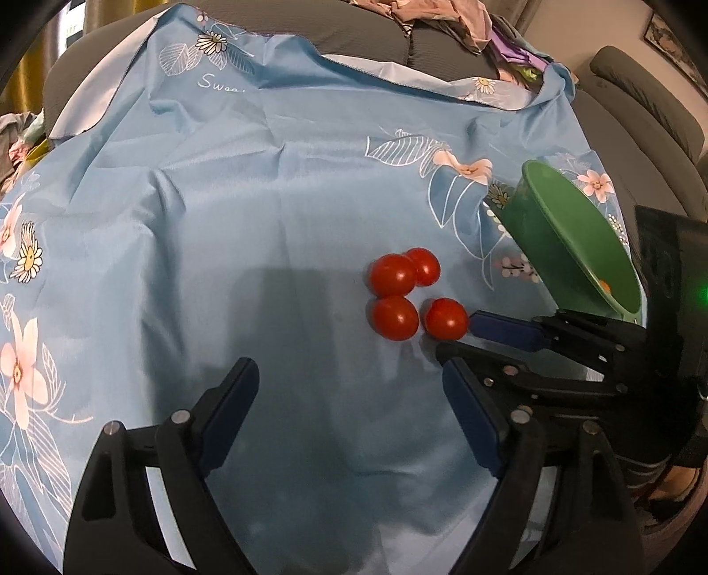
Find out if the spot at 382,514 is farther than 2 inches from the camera yes
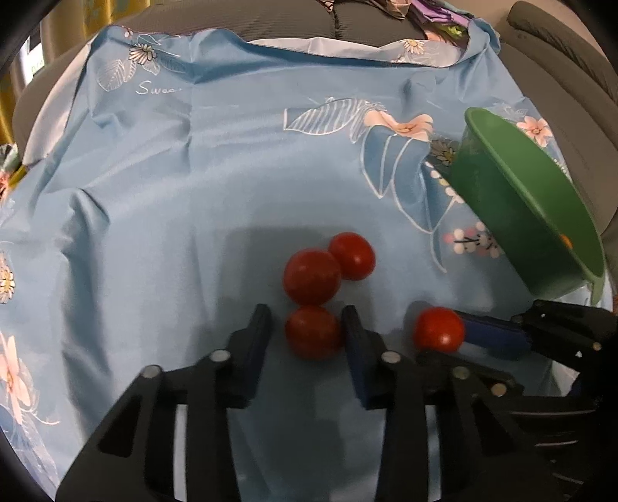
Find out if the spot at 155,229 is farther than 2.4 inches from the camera yes
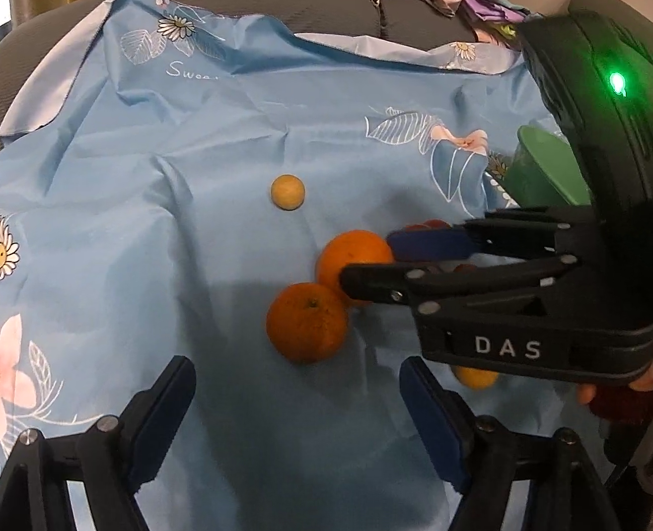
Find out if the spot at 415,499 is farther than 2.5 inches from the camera yes
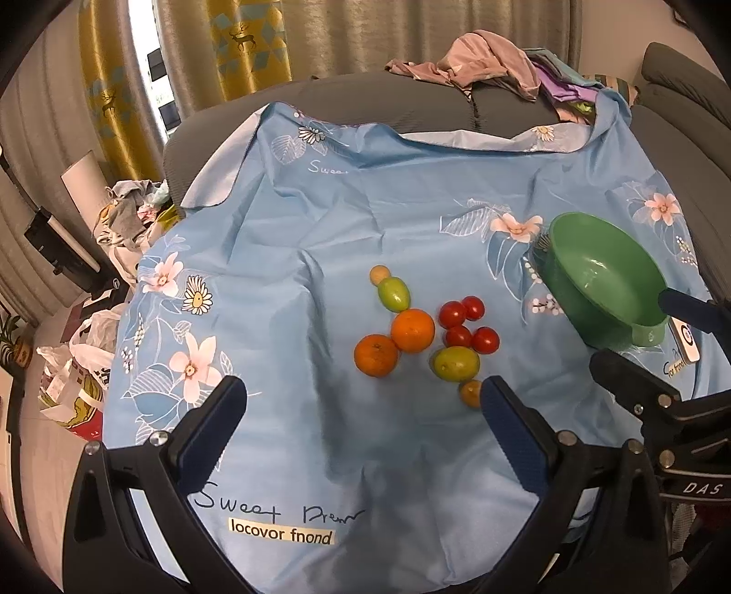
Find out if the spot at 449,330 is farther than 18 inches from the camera no
